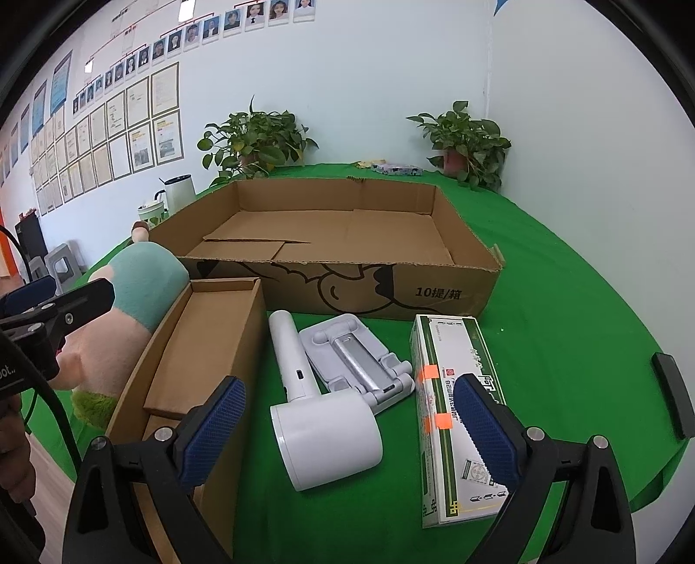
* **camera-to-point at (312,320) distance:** 31.9 cm.
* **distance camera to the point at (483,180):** 104.5 cm.
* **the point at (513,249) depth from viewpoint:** 53.9 cm.
